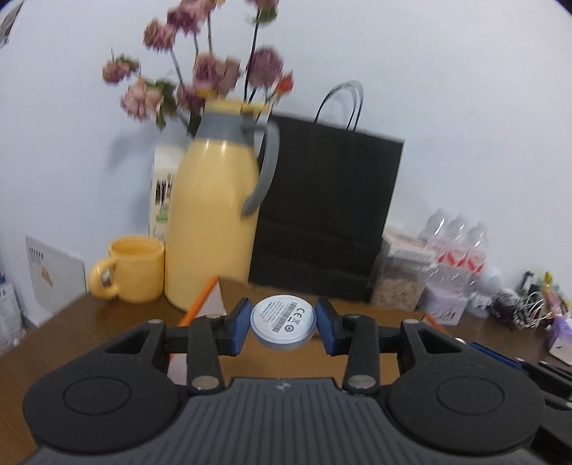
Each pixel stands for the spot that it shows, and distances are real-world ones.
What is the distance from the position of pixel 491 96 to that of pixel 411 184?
0.36m

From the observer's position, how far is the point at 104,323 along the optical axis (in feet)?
0.96

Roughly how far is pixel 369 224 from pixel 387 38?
17.73 inches

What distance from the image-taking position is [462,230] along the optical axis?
0.54 metres

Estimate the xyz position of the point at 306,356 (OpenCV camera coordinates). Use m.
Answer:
(0.030, 0.158, 0.336)

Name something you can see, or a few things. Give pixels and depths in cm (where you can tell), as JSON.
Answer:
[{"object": "open cardboard box", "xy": [357, 307]}, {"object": "yellow jug", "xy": [214, 222], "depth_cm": 34.5}, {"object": "yellow mug", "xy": [132, 268], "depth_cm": 34.3}, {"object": "round white disc", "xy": [284, 321], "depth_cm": 12.6}]

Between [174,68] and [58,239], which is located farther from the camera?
[58,239]

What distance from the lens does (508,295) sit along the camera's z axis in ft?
1.69

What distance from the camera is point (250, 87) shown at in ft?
1.24

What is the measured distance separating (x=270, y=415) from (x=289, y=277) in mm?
460

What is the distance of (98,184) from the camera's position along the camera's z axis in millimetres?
625

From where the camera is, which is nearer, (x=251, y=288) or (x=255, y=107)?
(x=255, y=107)

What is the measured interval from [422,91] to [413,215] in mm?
296

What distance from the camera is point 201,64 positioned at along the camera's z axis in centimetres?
32.5

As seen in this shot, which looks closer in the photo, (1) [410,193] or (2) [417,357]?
(2) [417,357]

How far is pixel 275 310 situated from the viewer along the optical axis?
0.13 meters

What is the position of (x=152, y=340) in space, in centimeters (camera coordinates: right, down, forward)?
(-4.5, 3.5, 7.9)

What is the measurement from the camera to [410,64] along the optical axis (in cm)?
47.0
